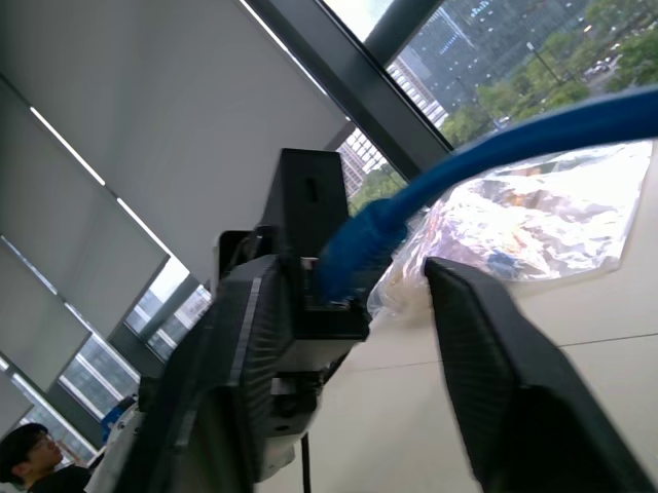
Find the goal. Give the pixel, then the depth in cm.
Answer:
No goal in view, so I can't say.
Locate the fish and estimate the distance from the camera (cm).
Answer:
I can't tell, because I don't see any fish.
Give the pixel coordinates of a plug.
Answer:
<356, 252>
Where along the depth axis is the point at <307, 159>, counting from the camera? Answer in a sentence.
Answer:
The point at <307, 159> sits 13.4 cm from the camera.
